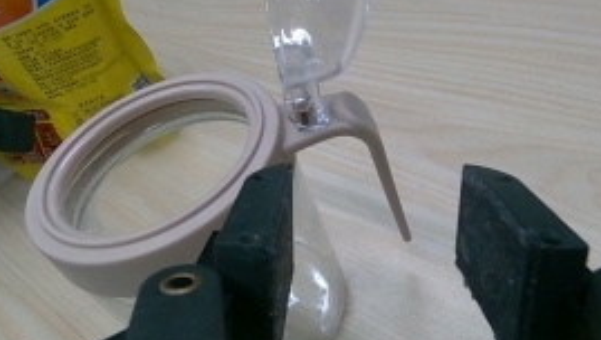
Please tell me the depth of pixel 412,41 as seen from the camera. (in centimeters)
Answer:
32.2 cm
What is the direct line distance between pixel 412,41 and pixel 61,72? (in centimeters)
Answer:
21.3 cm
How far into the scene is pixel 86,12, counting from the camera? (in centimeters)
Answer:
25.5 cm
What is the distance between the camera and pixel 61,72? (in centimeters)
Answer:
26.8 cm
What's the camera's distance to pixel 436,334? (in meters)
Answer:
0.180 m
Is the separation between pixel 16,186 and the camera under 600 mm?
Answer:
yes
